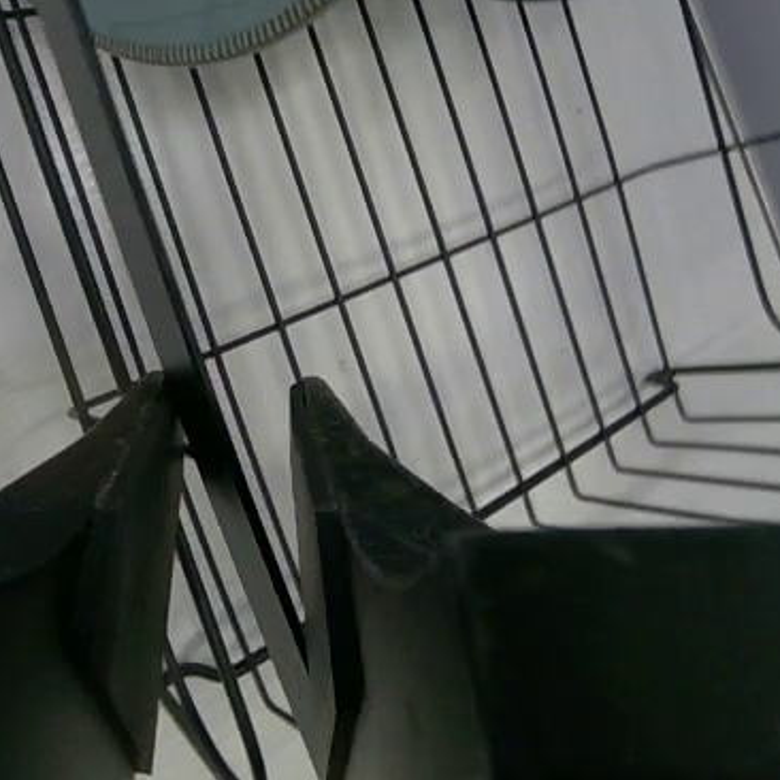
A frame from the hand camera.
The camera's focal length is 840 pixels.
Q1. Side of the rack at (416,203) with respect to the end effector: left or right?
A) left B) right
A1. B

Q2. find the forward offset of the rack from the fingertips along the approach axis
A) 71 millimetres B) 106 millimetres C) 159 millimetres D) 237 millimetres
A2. C

